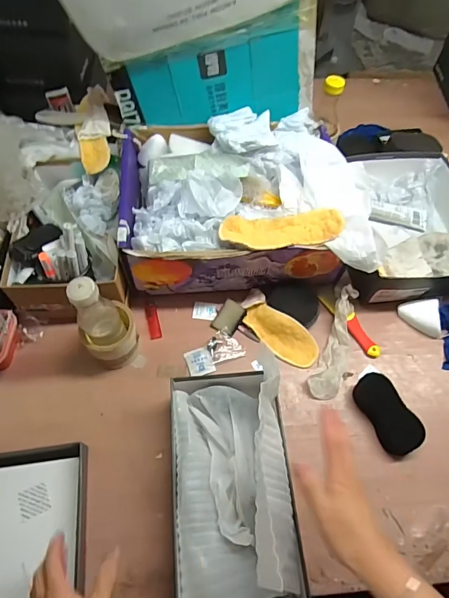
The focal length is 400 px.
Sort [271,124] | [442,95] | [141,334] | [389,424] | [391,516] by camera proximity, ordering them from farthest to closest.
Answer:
1. [442,95]
2. [271,124]
3. [141,334]
4. [389,424]
5. [391,516]

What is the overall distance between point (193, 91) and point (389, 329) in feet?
1.902

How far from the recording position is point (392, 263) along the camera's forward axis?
799 mm

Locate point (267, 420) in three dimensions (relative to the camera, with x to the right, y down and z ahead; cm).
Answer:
(5.4, 15.2, 49.3)

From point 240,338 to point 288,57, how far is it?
1.659 feet

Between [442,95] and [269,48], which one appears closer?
[269,48]

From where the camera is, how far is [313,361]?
69.2cm

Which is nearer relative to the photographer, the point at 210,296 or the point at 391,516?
the point at 391,516

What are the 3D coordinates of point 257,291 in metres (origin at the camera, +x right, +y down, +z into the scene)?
(0.063, -0.015, 0.747)

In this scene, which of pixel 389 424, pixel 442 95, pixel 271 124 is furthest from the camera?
pixel 442 95

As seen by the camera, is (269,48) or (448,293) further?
(448,293)

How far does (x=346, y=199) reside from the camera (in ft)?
2.154

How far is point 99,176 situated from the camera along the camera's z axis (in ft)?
2.583

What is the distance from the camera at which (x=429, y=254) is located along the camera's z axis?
0.788 m

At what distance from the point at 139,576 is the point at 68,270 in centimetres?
44.9

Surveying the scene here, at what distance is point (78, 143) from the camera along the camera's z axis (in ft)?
2.563

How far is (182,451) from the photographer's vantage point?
551mm

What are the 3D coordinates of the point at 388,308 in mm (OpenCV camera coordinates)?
(316, 18, 760)

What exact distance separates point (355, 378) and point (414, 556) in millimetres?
262

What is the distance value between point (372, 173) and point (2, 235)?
0.756 metres

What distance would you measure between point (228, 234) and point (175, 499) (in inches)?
15.55

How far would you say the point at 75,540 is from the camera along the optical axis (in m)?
0.551

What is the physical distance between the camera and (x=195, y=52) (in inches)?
26.28
